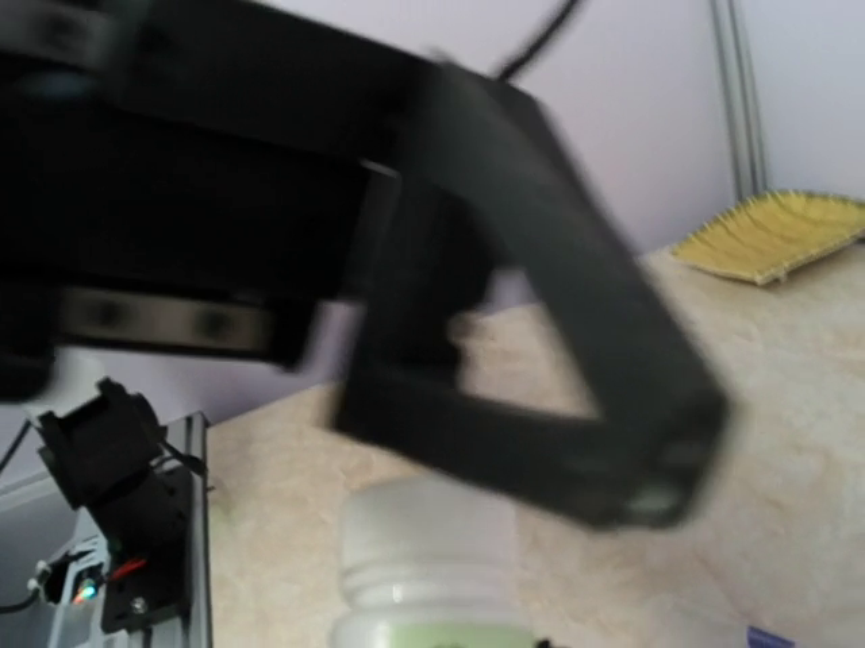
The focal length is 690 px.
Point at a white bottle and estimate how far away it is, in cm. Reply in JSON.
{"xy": [426, 556], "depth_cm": 8.3}
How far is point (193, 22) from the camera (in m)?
0.092
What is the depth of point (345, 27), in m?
0.653
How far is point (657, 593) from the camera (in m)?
0.362
